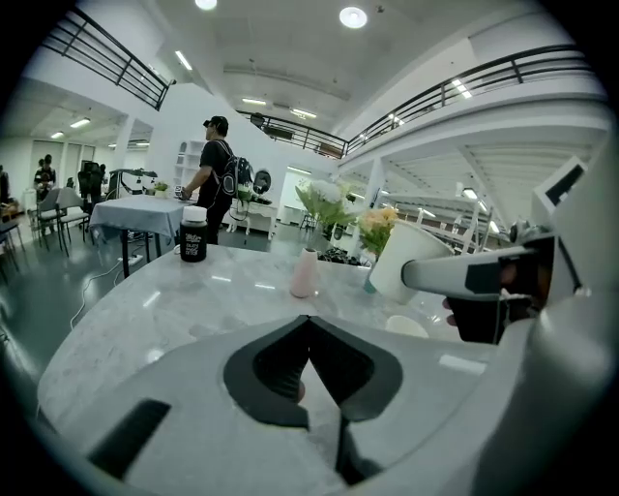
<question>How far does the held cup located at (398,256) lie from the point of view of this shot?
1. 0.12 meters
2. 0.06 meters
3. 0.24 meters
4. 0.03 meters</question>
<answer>1</answer>
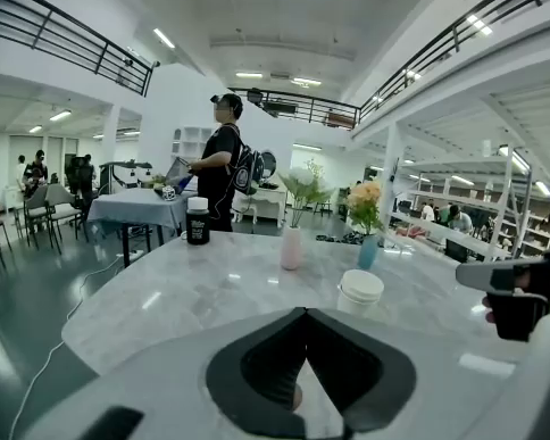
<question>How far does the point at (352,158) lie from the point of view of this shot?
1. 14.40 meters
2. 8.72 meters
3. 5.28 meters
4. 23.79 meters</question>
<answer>3</answer>
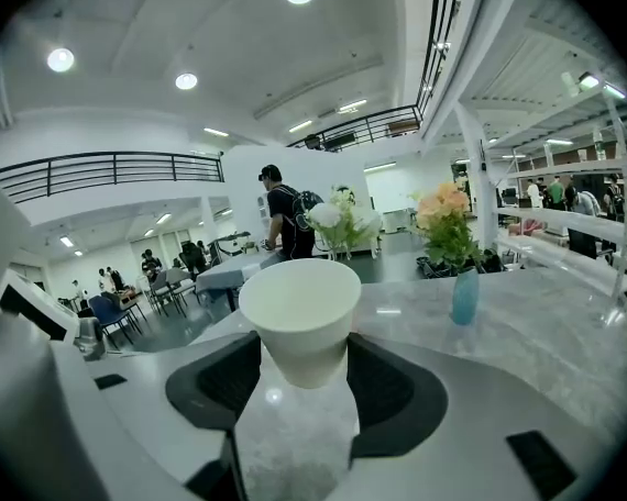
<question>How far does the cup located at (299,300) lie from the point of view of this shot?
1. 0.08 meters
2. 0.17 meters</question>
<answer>1</answer>
